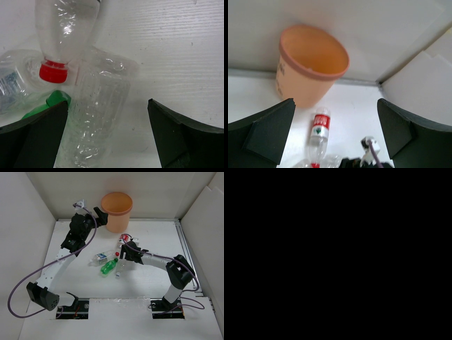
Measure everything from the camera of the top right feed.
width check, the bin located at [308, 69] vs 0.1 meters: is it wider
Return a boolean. True
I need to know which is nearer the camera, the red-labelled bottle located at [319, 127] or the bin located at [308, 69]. The bin is nearer.
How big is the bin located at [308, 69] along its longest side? Roughly 0.298 meters.
